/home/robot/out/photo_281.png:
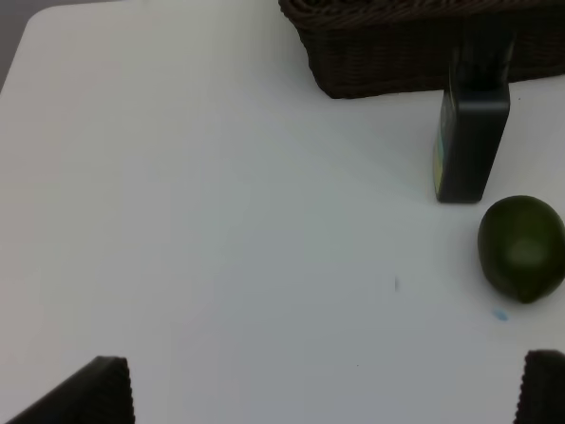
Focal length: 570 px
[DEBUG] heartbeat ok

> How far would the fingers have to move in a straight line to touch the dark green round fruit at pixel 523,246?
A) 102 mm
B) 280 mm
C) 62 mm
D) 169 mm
B) 280 mm
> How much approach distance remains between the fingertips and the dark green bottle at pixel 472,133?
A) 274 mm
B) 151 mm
A) 274 mm
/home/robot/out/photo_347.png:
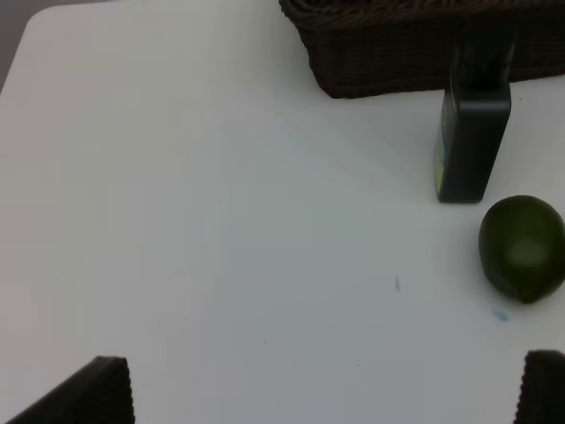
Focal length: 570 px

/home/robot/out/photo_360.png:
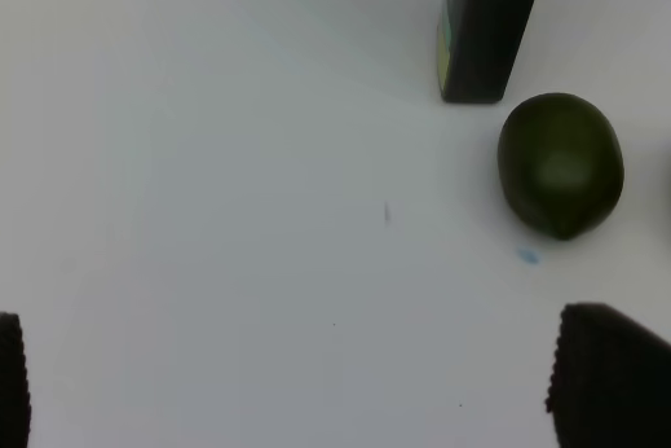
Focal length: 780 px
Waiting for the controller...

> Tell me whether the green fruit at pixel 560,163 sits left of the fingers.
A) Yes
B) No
B) No
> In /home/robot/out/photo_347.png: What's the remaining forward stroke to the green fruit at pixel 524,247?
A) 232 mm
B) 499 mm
A) 232 mm
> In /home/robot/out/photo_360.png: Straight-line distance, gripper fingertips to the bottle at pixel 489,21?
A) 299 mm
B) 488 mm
A) 299 mm
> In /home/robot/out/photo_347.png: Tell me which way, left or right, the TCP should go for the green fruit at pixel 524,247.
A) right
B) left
A) right
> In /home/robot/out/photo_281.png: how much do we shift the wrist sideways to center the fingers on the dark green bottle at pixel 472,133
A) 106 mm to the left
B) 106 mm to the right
B) 106 mm to the right
